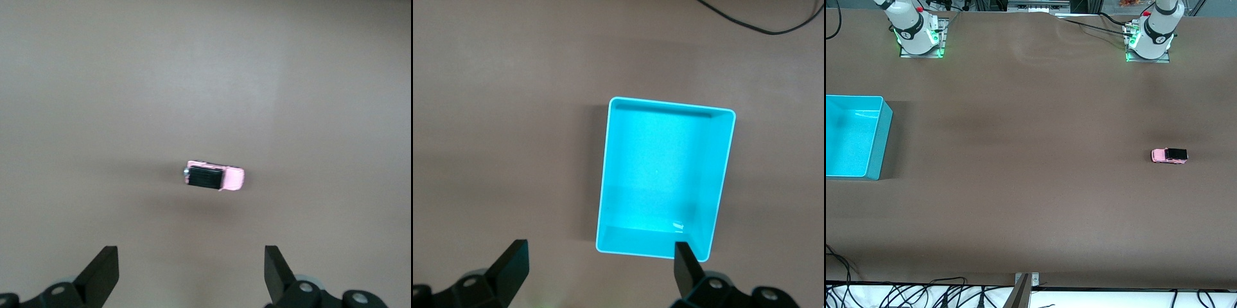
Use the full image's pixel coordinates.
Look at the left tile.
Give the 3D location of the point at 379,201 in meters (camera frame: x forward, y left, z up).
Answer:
(0.602, -0.421, -0.108)

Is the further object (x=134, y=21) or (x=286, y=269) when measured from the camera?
(x=134, y=21)

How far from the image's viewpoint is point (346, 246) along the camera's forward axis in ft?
2.028

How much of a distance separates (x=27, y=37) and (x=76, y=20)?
0.110m

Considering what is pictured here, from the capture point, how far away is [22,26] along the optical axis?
1.688ft

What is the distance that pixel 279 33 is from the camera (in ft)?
1.744

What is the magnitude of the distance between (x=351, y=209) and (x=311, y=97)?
0.952 feet

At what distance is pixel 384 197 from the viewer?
60.1 cm

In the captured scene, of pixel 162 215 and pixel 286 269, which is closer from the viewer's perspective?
pixel 286 269

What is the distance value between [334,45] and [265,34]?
0.505ft

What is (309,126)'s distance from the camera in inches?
22.31

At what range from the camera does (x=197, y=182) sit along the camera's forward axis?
496 mm

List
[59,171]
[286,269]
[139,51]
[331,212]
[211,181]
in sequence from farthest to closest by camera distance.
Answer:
[331,212] > [59,171] > [139,51] > [211,181] > [286,269]

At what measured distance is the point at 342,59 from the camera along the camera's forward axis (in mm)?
545

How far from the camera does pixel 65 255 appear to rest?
0.592 meters

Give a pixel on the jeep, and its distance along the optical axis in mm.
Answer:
(214,177), 492 mm

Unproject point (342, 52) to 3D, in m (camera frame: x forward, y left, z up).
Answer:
(0.542, -0.297, 0.230)

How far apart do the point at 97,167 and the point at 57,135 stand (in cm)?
11.3
